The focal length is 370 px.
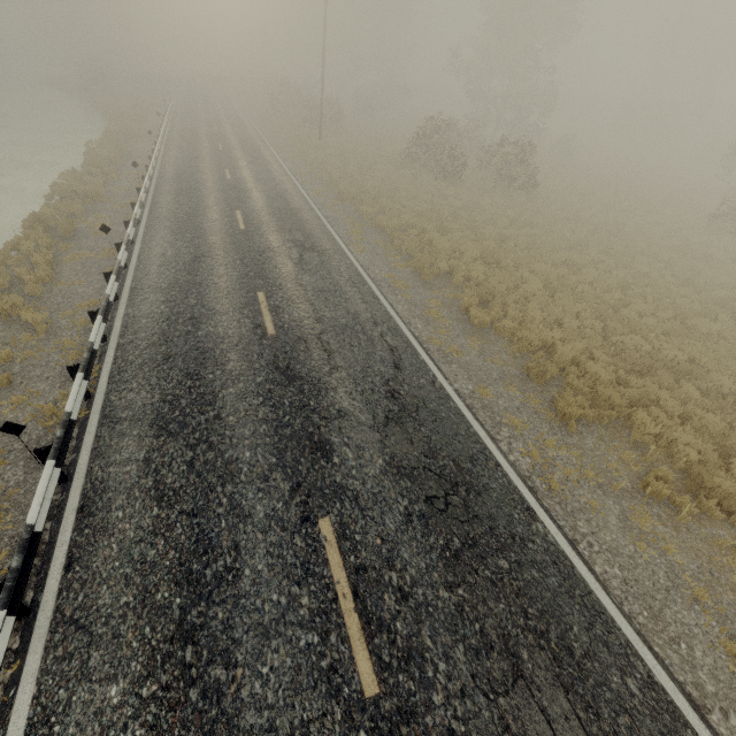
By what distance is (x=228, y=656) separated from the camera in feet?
14.5

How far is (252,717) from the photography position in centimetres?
402

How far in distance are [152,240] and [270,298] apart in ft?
19.8

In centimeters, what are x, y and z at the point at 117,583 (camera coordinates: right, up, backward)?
(-335, -288, -492)

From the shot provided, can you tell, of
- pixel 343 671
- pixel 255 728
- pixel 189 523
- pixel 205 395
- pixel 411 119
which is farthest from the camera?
pixel 411 119

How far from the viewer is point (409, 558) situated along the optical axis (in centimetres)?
548

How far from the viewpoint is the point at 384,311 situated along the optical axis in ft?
36.3

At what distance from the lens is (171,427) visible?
6.94 meters

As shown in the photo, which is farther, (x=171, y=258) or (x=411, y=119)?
(x=411, y=119)

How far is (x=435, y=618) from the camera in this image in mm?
4910

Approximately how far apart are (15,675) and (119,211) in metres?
16.6

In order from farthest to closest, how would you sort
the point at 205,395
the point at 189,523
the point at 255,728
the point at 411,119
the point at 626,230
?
the point at 411,119 → the point at 626,230 → the point at 205,395 → the point at 189,523 → the point at 255,728

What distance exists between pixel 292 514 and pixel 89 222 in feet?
48.4

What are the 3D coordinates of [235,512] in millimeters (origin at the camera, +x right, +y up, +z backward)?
(-2078, -2258, -5758)

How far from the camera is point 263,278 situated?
11.6 metres

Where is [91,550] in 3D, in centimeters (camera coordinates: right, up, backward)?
(-393, -259, -523)

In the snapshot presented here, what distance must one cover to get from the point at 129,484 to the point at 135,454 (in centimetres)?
61

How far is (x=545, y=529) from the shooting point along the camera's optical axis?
616cm

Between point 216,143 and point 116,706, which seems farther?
point 216,143

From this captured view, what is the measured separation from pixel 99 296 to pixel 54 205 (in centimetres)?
870

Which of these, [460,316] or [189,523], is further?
[460,316]

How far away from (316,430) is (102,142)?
89.1 feet
